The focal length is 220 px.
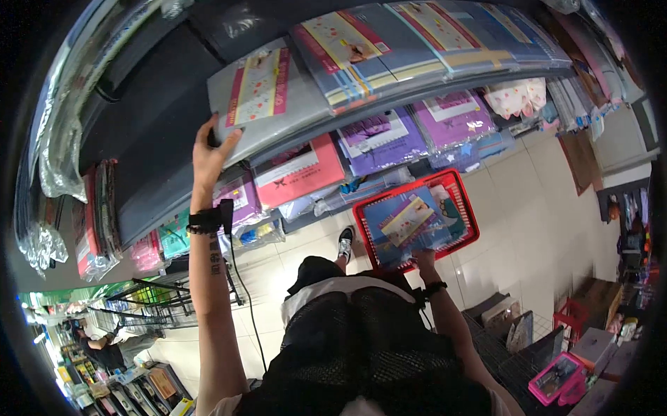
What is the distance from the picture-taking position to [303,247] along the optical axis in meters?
1.57

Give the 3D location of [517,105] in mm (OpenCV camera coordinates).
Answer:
(744, -420, 559)

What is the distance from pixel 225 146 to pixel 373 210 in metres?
0.62

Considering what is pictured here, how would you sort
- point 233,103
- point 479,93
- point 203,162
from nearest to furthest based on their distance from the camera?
point 203,162, point 233,103, point 479,93

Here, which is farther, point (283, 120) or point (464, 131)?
point (464, 131)

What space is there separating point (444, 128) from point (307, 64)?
48.3cm

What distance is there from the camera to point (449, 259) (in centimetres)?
138.7

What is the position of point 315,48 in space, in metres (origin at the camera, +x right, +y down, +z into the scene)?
(-0.038, -0.325, 0.350)

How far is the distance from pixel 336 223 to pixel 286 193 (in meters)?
0.93

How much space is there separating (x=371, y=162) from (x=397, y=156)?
8.9 centimetres

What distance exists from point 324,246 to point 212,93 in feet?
4.14

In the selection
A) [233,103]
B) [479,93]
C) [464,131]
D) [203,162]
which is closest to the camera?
[203,162]

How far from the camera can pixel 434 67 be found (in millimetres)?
312

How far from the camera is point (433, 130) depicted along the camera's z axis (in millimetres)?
608

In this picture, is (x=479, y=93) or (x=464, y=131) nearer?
(x=464, y=131)

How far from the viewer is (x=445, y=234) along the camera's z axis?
75.1 centimetres

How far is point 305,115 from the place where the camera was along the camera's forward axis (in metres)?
0.36

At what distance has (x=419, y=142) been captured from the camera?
0.64 m

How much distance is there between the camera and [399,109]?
64.4 cm

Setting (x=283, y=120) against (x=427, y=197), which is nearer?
(x=283, y=120)

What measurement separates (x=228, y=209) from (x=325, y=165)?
335 mm

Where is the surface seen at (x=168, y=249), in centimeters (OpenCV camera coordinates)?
(-72.1, 18.0, 72.3)

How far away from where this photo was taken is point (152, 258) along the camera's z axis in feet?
2.33
